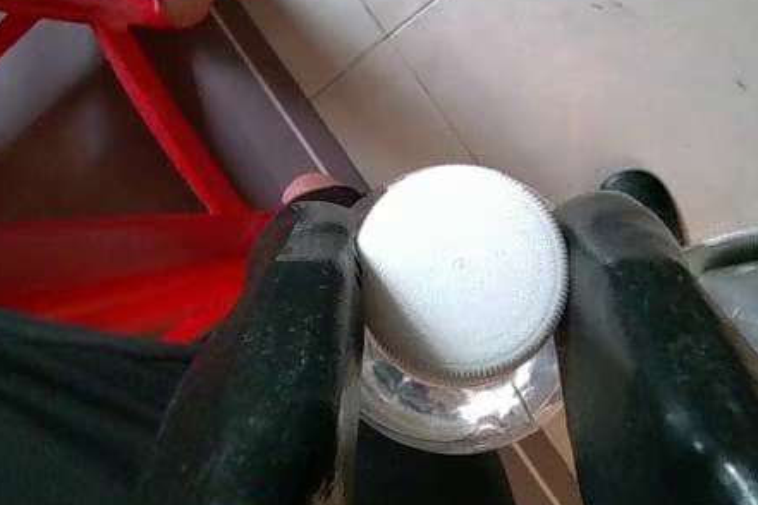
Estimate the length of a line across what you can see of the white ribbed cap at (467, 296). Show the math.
Actual size ~ 2.8 cm
Endpoints: (452, 165), (477, 380)
Apparent size = sqrt((477 - 452)**2 + (380 - 165)**2) = 216 px
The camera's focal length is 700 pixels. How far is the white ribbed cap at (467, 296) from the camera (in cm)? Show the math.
Distance from the camera = focal length * actual size / apparent size = 700 * 2.8 / 216 = 9.1 cm
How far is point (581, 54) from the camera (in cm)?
64.4
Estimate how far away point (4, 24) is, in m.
0.661
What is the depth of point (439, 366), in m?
0.085
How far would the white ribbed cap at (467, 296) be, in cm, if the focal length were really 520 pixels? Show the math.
Distance from the camera = focal length * actual size / apparent size = 520 * 2.8 / 216 = 6.7 cm
